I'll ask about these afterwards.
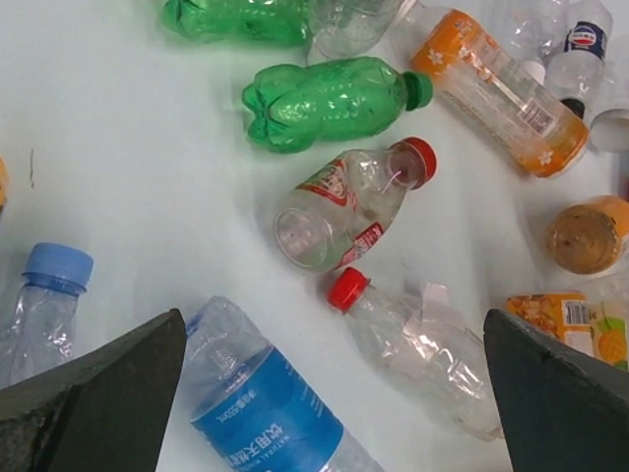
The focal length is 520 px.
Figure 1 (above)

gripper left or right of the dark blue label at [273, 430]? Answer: Right.
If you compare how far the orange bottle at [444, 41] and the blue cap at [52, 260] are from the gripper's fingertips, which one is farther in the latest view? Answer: The orange bottle.
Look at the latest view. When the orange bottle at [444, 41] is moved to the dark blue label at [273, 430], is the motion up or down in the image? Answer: Down.
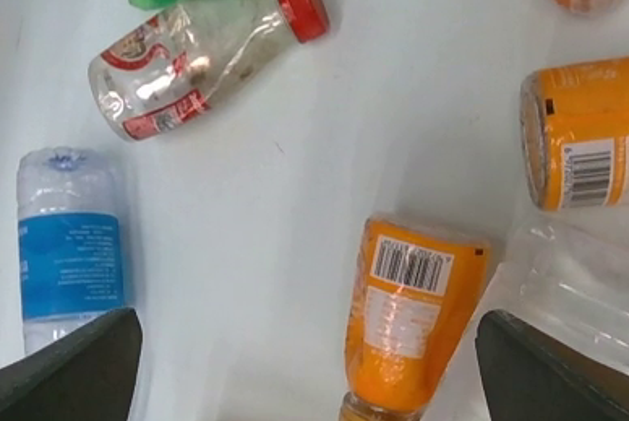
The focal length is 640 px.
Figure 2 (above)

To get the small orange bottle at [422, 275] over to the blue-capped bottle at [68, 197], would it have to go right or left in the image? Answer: Left.
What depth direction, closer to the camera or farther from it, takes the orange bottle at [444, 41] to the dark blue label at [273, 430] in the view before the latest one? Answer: Closer.
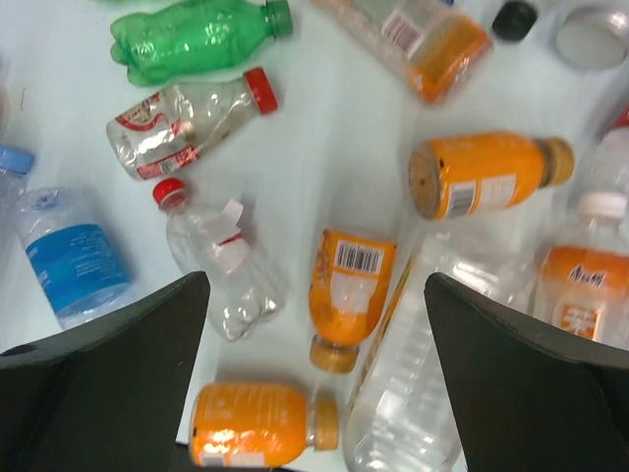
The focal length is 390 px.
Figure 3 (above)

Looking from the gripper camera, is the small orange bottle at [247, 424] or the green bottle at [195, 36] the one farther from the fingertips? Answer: The green bottle.
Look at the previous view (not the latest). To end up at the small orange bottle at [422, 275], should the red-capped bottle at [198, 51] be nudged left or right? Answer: Right.
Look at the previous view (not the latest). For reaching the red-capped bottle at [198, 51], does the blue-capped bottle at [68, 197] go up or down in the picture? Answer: Up.
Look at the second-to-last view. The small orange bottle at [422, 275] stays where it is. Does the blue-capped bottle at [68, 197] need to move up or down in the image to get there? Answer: Down.
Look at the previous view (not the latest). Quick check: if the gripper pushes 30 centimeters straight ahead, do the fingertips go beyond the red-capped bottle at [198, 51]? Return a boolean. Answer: True
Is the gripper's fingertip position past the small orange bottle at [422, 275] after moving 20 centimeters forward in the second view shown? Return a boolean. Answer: True
